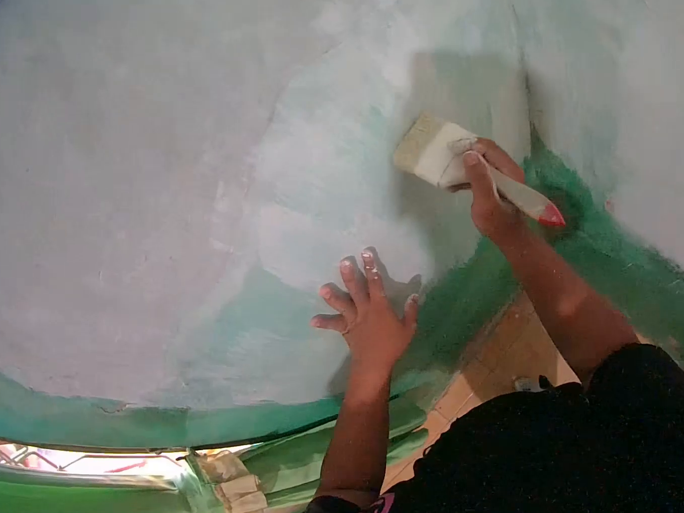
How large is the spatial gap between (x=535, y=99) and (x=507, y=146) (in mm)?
116

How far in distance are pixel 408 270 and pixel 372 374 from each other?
188mm

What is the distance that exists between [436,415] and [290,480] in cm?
99.9

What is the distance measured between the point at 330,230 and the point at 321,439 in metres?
0.403

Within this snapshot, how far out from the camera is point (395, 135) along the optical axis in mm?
316

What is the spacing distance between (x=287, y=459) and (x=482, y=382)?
1.113 m

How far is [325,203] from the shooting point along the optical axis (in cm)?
30.6

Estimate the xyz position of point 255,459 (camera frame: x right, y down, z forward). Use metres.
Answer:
(-0.153, 0.326, 0.414)

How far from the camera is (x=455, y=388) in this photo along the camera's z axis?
1.318 metres

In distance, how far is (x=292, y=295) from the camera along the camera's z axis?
34.1 centimetres

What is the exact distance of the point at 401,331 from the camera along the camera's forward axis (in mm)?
388

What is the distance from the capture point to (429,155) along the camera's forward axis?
303 mm

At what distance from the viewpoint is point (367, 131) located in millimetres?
290

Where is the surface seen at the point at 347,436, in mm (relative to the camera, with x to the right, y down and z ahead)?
(3, 234, 355)

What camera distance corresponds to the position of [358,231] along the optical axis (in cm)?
36.2

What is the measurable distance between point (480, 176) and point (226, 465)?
19.52 inches

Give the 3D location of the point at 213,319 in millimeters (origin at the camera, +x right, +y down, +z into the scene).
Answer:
(-125, 58, 277)

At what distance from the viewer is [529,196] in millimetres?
248
